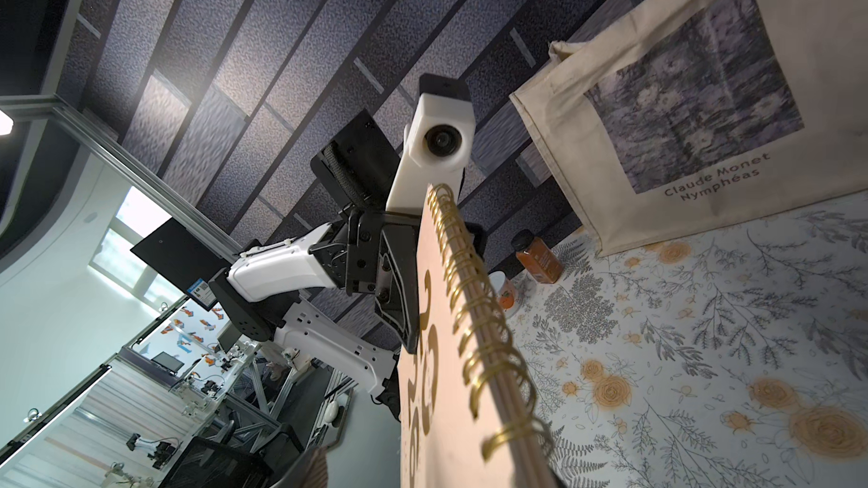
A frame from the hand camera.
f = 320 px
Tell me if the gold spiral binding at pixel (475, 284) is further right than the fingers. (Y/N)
Y.
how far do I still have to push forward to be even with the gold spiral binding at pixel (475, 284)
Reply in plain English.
Looking down the gripper's axis, the fingertips are behind the gold spiral binding at pixel (475, 284) by 0.021 m.
